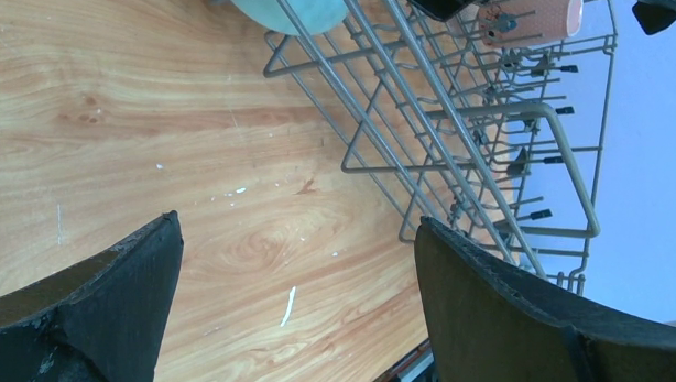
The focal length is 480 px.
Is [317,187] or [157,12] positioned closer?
[157,12]

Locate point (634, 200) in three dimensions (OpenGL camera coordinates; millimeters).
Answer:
(461, -15, -774)

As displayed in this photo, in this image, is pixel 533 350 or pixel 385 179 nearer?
pixel 533 350

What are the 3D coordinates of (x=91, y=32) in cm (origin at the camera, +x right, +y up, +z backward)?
(-14.5, 9.3, -26.5)

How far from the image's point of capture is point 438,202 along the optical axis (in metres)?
0.535

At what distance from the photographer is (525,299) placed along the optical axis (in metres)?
0.087

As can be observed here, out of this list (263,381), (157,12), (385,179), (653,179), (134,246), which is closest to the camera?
(134,246)

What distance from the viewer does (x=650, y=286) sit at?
78.2 cm

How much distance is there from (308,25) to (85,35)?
0.134 metres

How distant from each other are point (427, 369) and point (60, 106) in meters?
0.485

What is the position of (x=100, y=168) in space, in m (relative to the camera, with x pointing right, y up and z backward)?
(-0.140, 0.013, -0.269)

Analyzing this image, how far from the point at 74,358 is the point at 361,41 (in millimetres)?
425

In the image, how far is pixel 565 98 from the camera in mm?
808

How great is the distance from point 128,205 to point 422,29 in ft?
1.336

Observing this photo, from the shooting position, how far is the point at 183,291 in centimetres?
31.3

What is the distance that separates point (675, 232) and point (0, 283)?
853 millimetres

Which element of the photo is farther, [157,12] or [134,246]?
[157,12]

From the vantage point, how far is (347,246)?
45.4cm

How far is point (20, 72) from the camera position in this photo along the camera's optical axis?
0.234 m

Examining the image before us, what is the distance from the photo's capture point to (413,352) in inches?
21.58

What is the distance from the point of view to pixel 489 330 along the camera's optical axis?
9.5 cm

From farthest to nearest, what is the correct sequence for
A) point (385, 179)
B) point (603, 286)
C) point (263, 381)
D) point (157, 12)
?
point (603, 286) > point (385, 179) > point (263, 381) > point (157, 12)
